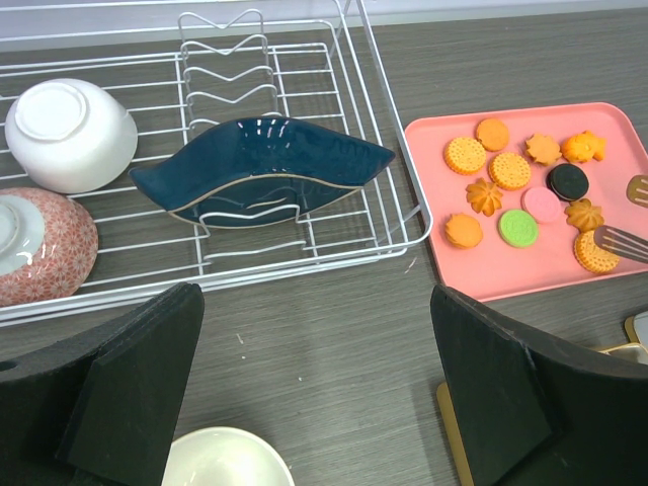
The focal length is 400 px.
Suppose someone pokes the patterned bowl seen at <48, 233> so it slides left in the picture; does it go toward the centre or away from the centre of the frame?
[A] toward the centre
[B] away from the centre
B
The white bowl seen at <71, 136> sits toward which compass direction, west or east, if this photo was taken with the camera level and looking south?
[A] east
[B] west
A
